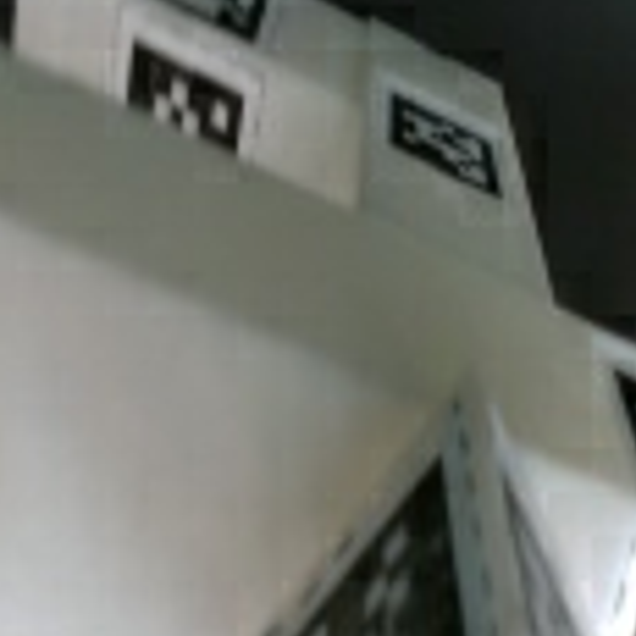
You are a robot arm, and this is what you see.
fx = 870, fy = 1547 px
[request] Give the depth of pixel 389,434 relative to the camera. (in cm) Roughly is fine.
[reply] About 10 cm.
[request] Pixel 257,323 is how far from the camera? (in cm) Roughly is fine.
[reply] About 10 cm.
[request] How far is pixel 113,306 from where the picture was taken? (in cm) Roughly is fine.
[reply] About 10 cm.
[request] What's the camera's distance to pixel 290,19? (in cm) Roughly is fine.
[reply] About 17 cm.
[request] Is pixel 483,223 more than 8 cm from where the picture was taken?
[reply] Yes.
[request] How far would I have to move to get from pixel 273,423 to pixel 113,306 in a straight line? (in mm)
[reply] About 18 mm.
